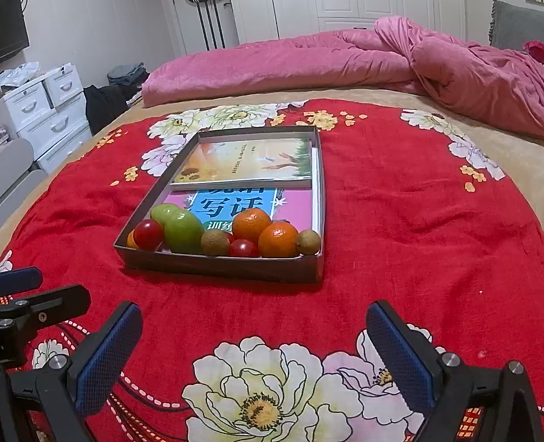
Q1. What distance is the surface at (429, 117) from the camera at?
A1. Roughly 18.8 in from the viewpoint.

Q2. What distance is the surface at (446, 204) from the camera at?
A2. Roughly 11.4 in from the viewpoint.

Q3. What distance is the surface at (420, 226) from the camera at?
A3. Roughly 11.0 in from the viewpoint.

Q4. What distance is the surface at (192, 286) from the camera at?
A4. Roughly 10.0 in from the viewpoint.

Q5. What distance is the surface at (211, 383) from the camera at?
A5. Roughly 7.1 in from the viewpoint.

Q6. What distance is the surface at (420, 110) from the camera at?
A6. Roughly 22.0 in from the viewpoint.

